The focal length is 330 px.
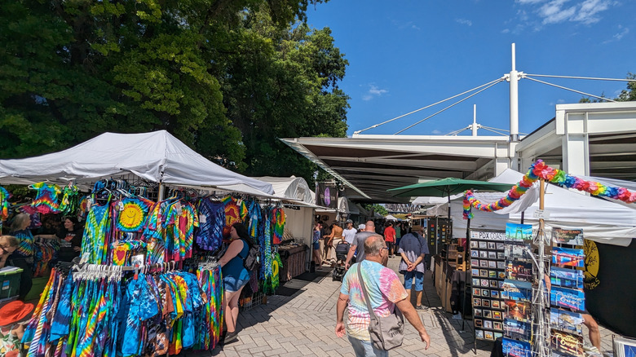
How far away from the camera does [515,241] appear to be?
3752 mm

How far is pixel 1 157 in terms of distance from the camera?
24.1 feet

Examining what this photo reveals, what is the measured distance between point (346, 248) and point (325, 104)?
34.1 ft

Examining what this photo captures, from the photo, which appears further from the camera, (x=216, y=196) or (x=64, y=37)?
(x=64, y=37)

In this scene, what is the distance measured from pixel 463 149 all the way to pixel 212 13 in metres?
9.15

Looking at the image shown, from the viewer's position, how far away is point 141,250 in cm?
369

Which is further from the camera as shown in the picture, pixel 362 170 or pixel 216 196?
pixel 362 170

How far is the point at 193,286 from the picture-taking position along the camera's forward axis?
156 inches

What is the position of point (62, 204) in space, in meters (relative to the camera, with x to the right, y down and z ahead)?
(-3.08, 0.31, 3.99)

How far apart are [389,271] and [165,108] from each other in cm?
842

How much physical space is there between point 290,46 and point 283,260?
43.8 ft

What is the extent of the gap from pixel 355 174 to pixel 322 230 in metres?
5.22

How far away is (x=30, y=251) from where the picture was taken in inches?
211

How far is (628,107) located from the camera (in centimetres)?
636

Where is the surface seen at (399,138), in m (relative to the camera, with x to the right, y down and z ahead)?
(2.42, -1.21, 9.88)

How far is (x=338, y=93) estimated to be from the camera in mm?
22359

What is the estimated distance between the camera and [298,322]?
5.68 metres

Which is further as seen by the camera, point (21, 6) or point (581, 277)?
point (21, 6)

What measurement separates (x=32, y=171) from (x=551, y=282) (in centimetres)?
599

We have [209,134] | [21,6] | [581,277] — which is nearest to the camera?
[581,277]

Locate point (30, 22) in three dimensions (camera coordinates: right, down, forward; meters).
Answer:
(-6.14, -3.33, 7.06)

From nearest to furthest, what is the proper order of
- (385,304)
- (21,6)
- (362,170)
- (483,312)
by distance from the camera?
(385,304) < (483,312) < (21,6) < (362,170)

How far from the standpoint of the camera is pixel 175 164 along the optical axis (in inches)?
152
